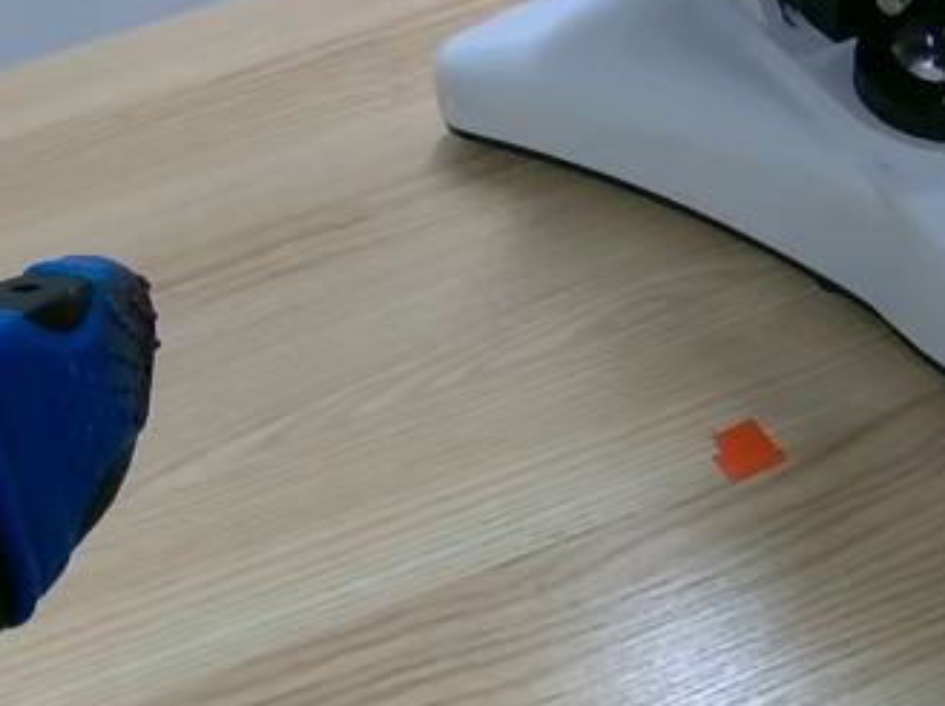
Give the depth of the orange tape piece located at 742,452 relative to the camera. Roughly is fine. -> I'd say 14 inches.
